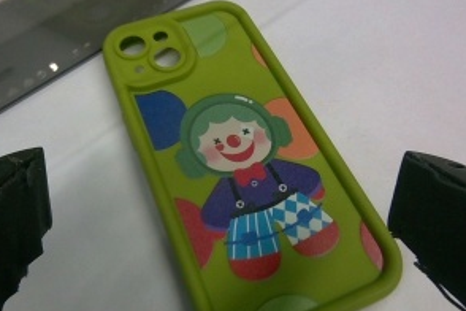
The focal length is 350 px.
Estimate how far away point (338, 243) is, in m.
0.124
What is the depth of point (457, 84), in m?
0.169
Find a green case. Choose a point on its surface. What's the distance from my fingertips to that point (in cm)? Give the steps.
Where the fingertips would meet: at (216, 172), depth ≈ 11.4 cm
Green case: at (286, 248), depth ≈ 12.3 cm
Forward = object depth − fingertip depth = 12.3 − 11.4 = 0.9 cm
Right of the fingertips ≈ 2.6 cm
Down from the fingertips ≈ 2.8 cm
Straight-line distance = √(forward² + right² + down²) = √(0.9² + 2.6² + 2.8²) = 3.9 cm
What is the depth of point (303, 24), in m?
0.188
